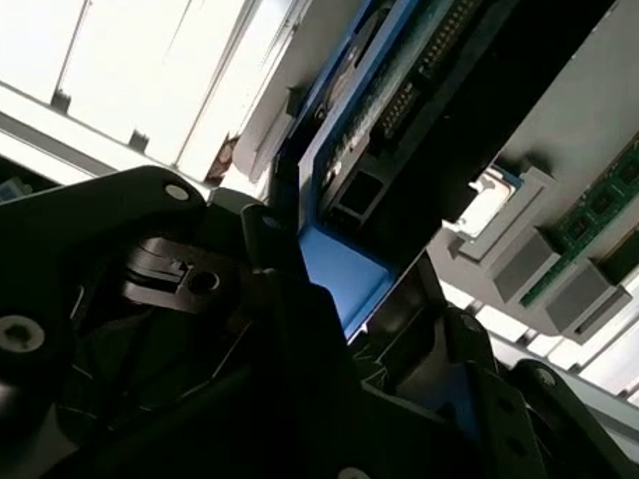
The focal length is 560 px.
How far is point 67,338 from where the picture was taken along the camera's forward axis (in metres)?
0.067

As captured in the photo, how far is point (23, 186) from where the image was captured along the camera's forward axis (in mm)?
1148

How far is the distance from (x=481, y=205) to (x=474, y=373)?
0.559 ft

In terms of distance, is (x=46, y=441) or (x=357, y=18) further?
(x=357, y=18)

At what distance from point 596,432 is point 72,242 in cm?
10.3

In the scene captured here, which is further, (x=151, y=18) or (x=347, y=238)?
(x=151, y=18)

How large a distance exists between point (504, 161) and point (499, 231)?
3.4 cm

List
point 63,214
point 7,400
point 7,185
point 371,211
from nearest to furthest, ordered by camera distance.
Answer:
point 7,400
point 63,214
point 371,211
point 7,185

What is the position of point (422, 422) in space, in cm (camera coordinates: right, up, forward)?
(1.7, -3.0, 9.0)

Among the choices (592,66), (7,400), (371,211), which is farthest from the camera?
(592,66)

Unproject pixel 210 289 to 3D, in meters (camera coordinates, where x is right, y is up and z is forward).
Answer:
(-0.021, -0.010, 0.108)

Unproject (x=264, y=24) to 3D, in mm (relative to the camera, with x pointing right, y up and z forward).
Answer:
(-24, 93, 242)

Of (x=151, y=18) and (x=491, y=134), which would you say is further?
(x=151, y=18)

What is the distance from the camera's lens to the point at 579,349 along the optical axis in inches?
12.76

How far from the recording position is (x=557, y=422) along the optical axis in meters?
0.110

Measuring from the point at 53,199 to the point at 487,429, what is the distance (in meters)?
0.079

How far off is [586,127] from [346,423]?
0.755 ft

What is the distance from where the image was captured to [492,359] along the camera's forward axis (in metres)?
0.118

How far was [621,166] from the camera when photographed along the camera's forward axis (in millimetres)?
257

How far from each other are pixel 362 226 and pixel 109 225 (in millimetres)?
49

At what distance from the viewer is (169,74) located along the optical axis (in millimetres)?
251

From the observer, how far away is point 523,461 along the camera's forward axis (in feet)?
0.274

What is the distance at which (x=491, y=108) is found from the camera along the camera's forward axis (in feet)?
0.333
